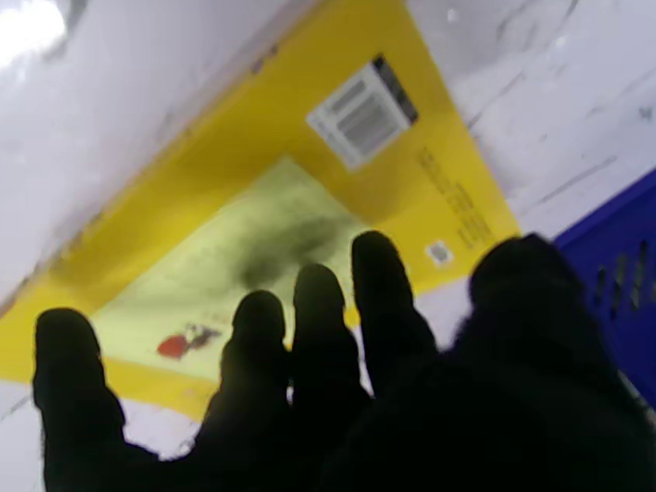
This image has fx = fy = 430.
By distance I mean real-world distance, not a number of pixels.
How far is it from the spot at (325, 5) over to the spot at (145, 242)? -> Straight-line distance, the spot at (325, 5) to the spot at (145, 242): 0.097 meters.
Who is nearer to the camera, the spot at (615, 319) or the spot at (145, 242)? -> Between the spot at (145, 242) and the spot at (615, 319), the nearer to the camera turns out to be the spot at (145, 242).
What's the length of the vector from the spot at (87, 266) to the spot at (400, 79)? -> The spot at (87, 266) and the spot at (400, 79) sit about 0.126 meters from each other.
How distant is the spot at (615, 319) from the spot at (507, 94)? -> distance from the spot at (507, 94) to the spot at (615, 319) is roughly 0.159 meters
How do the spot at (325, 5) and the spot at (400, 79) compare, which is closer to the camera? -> Out of the spot at (325, 5) and the spot at (400, 79), closest to the camera is the spot at (325, 5).
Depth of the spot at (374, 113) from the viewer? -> Along the camera's viewing axis, the spot at (374, 113) is 0.142 meters out.
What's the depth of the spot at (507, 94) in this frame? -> The spot at (507, 94) is at a depth of 0.163 meters.
